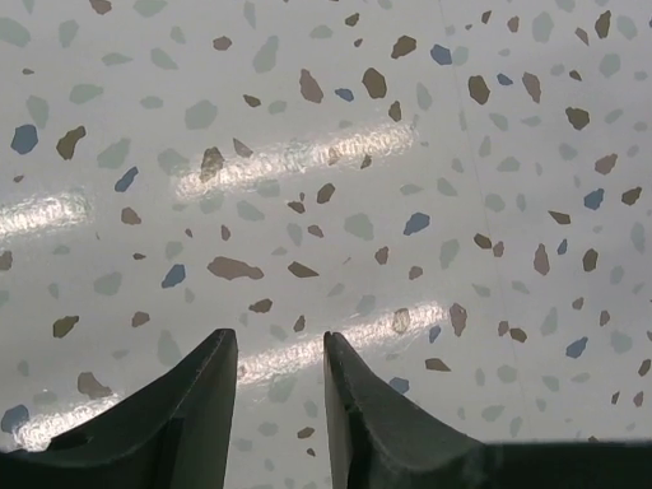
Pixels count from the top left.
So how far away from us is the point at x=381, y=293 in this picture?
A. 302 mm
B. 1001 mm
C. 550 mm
A.
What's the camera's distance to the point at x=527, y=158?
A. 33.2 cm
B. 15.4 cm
A.
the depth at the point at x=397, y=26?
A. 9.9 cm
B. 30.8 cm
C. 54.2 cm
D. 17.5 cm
B.
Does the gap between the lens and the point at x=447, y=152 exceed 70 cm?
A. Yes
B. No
B.
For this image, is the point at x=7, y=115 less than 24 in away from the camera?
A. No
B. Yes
B.
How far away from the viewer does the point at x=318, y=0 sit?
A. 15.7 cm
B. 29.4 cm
B.
